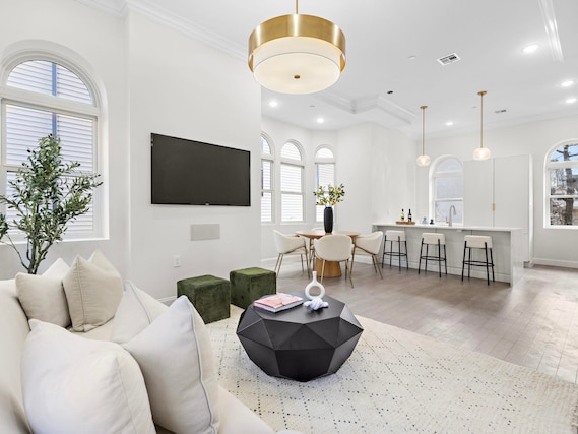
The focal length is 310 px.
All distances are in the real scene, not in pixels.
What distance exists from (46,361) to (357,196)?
705 cm

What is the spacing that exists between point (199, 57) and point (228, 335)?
3339 mm

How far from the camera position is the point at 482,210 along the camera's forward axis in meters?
7.26

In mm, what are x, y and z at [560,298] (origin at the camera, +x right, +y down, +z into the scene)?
(3585, 1074, 4204)

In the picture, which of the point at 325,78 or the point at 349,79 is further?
the point at 349,79

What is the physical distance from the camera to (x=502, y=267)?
5195 millimetres

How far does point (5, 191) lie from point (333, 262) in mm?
4581

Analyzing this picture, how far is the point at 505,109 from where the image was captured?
650cm

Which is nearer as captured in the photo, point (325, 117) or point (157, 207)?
point (157, 207)

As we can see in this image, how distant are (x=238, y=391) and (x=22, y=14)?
152 inches

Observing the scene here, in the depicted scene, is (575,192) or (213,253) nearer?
(213,253)

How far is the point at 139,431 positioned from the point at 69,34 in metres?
3.93

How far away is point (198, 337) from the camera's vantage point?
35.9 inches

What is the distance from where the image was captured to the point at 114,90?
348 centimetres

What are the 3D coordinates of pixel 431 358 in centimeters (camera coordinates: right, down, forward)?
(112, 111, 249)

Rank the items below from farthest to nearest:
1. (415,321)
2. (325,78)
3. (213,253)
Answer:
(213,253) → (415,321) → (325,78)

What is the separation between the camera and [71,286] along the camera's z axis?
6.25 feet

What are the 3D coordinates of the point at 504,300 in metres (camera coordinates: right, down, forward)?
(2.77, 1.07, 4.09)

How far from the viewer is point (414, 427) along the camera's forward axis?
172 centimetres

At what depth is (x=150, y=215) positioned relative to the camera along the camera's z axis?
140 inches

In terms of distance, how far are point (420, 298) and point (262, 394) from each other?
2.88 meters

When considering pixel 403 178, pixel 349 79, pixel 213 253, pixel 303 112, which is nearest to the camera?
pixel 213 253

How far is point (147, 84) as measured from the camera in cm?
350
